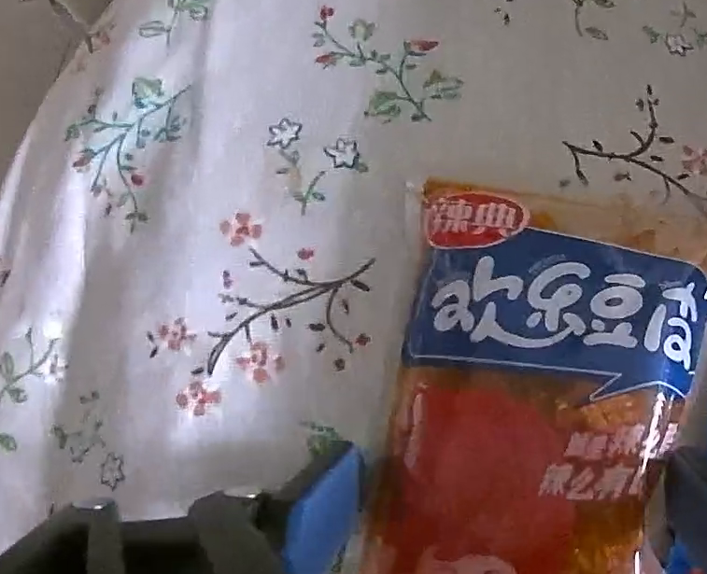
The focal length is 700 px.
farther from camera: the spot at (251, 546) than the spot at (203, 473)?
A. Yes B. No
B
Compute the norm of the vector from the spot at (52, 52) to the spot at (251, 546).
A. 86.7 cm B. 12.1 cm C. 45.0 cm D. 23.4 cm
A
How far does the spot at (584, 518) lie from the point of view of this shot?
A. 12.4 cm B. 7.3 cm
A
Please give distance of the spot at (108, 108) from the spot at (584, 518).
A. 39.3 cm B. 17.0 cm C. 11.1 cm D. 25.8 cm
B
